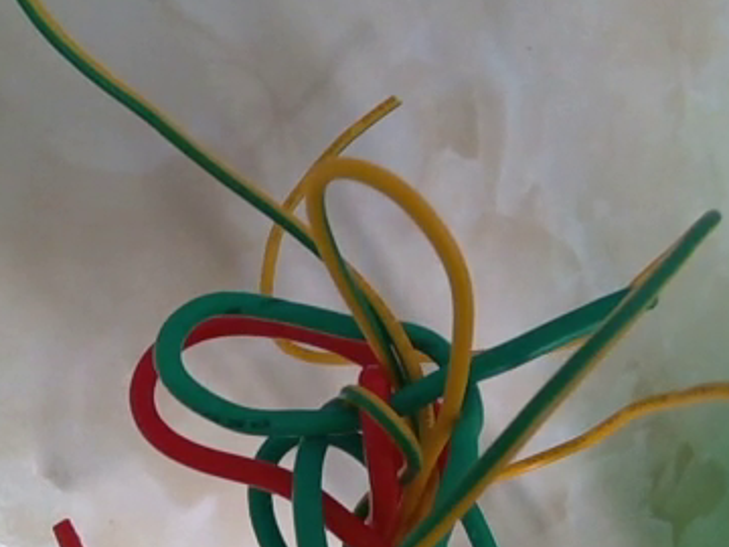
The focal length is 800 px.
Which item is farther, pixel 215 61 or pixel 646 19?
pixel 646 19

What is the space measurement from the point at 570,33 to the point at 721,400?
4.89 inches

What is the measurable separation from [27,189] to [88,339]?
25 mm

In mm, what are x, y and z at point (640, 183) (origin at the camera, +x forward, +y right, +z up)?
(177, 60, 19)

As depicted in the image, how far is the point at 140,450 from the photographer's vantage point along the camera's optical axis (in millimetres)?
135

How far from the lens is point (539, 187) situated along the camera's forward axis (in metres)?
0.162

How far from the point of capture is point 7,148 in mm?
110

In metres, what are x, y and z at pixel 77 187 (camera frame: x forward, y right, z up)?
(0.116, -0.041, 0.012)

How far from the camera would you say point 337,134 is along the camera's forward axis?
13.5 cm

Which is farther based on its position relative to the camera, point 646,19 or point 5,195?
point 646,19

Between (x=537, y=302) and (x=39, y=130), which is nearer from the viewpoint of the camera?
(x=39, y=130)

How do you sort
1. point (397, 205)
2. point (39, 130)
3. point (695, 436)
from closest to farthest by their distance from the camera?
point (39, 130) < point (397, 205) < point (695, 436)

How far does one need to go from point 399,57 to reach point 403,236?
1.23 inches

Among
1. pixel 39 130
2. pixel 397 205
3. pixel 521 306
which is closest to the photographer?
pixel 39 130

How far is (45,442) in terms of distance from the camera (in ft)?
0.411

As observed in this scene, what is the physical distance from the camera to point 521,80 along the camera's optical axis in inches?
5.93

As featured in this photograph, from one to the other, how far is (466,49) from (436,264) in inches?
1.53

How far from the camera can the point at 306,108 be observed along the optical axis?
13.1 centimetres

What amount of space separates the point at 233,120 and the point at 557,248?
7.8 centimetres

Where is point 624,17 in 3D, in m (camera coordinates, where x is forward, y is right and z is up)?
(0.158, 0.049, 0.048)

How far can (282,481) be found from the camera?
8.8cm

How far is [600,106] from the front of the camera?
163mm

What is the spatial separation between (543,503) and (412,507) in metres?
0.132
